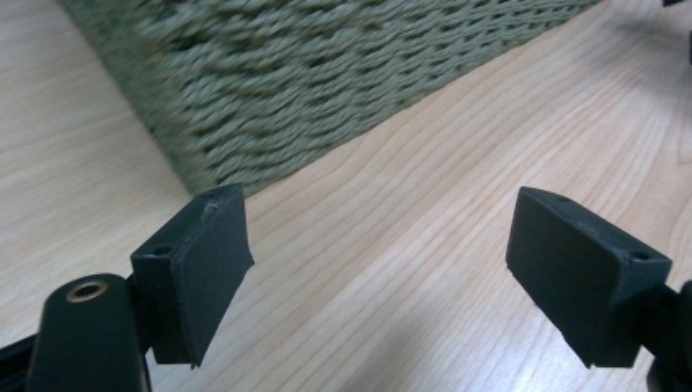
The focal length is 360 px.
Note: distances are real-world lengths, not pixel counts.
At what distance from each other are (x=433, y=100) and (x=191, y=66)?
143mm

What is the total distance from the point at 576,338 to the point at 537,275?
0.64 inches

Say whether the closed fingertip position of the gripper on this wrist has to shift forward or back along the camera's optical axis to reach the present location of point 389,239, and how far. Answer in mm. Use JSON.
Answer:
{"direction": "forward", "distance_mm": 35}

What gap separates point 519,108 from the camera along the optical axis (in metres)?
0.21

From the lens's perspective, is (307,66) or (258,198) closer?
(307,66)

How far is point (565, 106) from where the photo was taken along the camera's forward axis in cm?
21.2

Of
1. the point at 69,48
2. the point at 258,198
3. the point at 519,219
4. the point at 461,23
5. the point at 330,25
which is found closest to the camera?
the point at 519,219

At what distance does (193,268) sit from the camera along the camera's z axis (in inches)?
2.70

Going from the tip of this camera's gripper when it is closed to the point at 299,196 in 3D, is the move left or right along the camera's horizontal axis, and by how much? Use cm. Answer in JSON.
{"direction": "left", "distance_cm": 3.0}

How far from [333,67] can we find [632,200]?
0.521ft

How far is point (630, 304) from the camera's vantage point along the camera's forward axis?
0.215ft

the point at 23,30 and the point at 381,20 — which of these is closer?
the point at 381,20

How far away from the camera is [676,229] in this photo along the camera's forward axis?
0.16m

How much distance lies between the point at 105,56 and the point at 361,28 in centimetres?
13.2

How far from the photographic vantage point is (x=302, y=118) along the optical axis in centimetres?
14.2

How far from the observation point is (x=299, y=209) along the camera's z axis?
15.3cm

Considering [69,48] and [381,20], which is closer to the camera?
[381,20]

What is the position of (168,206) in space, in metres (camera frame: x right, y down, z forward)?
(-0.075, 0.004, 0.149)

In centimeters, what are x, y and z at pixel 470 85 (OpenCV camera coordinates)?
(7.6, -6.7, 21.5)

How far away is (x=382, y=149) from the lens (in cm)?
17.8

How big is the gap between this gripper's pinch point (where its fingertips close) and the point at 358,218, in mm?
40

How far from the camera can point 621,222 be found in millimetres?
164

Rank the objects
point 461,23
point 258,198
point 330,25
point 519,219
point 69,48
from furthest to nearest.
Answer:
point 69,48 > point 461,23 > point 258,198 > point 330,25 > point 519,219

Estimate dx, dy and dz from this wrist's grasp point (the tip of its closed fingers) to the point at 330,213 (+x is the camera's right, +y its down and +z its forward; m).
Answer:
(-0.016, 0.000, 0.040)

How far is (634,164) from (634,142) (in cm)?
1.8

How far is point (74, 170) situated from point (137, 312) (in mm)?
126

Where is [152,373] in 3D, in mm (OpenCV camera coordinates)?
(-54, 50, 99)
